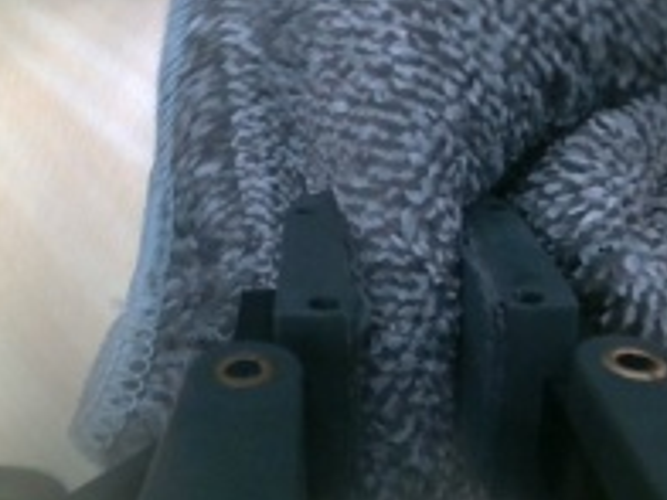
Which is closer: point (614, 392), point (277, 32)?
Point (614, 392).
What depth does the camera see point (576, 399) at? Roughly is fine.
68 millimetres.
Check whether the distance from the camera to point (607, 175) exceeds 70 millimetres.
Yes.
depth from camera for point (178, 42)
Roughly is fine.
96 millimetres.
depth of point (474, 389)
Roughly is fine.
79 millimetres.
Please verify whether the lens is less than 36 millimetres from point (382, 73).
No.
